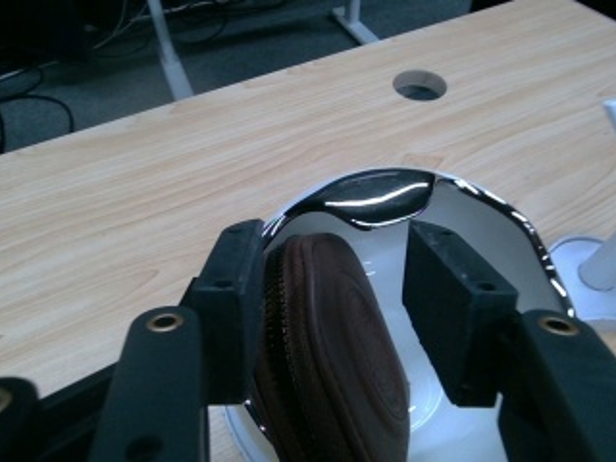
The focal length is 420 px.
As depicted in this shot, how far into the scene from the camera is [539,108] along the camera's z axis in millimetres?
373

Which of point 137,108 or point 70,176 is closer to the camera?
point 70,176

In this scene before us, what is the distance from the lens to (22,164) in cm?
33.8

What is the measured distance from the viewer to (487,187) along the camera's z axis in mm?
317

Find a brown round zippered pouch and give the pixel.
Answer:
(320, 326)

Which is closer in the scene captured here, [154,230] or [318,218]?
[318,218]

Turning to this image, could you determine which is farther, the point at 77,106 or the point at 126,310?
the point at 77,106

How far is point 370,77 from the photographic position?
1.332 ft

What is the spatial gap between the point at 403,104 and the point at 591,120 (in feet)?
0.522

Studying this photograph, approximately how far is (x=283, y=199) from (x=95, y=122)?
4.350 ft

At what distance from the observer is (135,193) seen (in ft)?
1.039

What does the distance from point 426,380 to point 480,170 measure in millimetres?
185

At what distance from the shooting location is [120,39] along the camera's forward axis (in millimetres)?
1705

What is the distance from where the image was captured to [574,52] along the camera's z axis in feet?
1.398

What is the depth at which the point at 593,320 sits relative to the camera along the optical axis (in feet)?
0.784

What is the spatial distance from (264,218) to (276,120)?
4.37 inches

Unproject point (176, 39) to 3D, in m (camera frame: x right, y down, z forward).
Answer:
(-0.542, -0.786, 1.691)

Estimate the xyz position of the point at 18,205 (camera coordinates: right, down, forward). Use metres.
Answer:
(-0.222, -0.020, 0.311)
